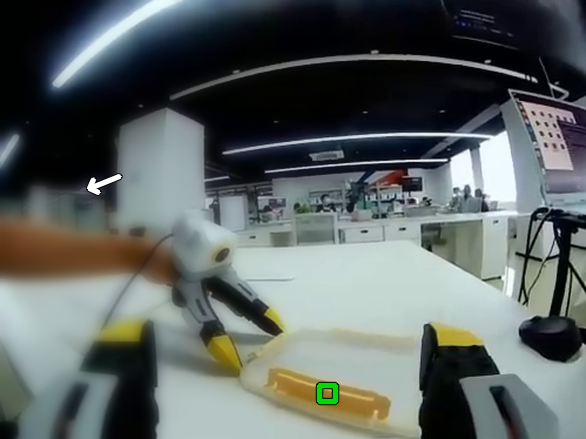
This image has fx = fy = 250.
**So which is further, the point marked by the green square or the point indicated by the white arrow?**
the point indicated by the white arrow

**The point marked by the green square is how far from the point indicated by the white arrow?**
6.95m

